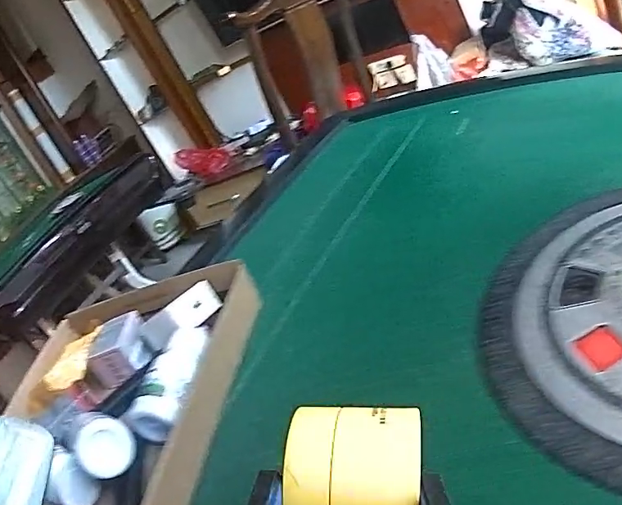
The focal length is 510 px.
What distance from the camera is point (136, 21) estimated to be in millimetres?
2601

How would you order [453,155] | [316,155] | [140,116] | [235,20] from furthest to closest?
[140,116], [235,20], [316,155], [453,155]

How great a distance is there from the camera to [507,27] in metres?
1.651

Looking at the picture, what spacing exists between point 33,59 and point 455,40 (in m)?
2.808

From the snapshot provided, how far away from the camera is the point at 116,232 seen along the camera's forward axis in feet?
5.814

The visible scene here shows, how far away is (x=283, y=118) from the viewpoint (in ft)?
3.439

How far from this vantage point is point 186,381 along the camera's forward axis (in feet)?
0.981

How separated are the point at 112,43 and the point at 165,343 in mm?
3025

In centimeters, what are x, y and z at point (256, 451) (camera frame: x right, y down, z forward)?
(-3.1, 10.7, 26.0)

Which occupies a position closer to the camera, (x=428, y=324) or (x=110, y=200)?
(x=428, y=324)

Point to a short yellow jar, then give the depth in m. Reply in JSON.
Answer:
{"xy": [353, 480], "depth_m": 0.102}

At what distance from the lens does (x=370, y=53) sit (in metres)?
2.309

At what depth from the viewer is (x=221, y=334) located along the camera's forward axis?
31.9 centimetres

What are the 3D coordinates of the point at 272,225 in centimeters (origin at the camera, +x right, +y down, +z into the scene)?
(-3.9, -2.8, 51.4)

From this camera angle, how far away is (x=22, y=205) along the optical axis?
114.24 inches

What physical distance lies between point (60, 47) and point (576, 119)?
3502 mm

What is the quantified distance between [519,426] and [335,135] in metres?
0.543

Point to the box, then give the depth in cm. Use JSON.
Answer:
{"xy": [191, 423], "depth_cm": 26.3}

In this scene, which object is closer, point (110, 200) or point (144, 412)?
point (144, 412)
